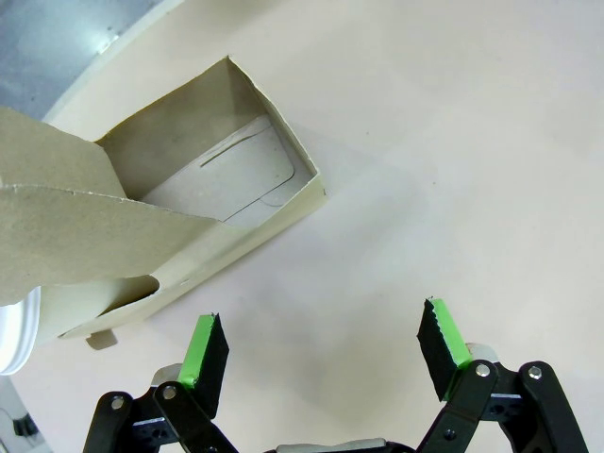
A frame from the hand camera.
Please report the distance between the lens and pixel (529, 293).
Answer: 8.4 in
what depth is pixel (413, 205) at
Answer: 9.1 in
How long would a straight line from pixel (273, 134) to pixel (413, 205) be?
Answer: 4.5 in
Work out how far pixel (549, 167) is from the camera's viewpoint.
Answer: 8.5 in
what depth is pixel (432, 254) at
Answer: 8.9 in
